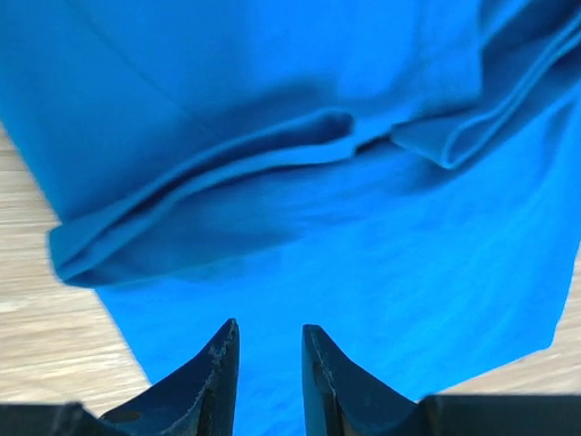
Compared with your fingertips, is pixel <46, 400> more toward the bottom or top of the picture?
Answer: Pixel <46, 400> is nearer the bottom of the picture than the fingertips.
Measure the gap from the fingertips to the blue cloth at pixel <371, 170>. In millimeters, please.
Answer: Close to 72 mm.
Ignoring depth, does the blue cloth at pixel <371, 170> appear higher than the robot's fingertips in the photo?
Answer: Yes.
